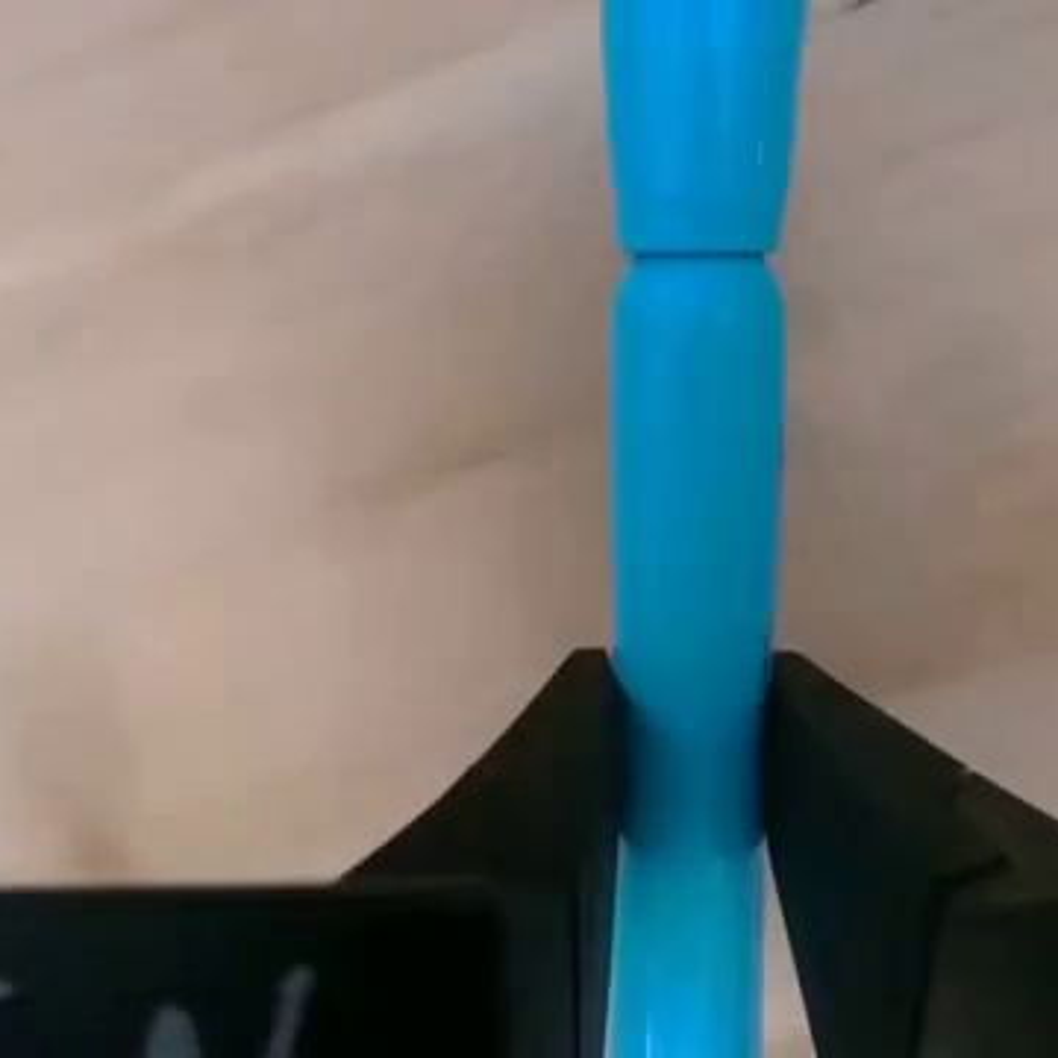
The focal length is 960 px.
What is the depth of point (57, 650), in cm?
14.1
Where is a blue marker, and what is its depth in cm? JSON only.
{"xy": [700, 54], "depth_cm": 8.1}
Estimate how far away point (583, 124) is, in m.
0.12
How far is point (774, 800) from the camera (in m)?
0.09
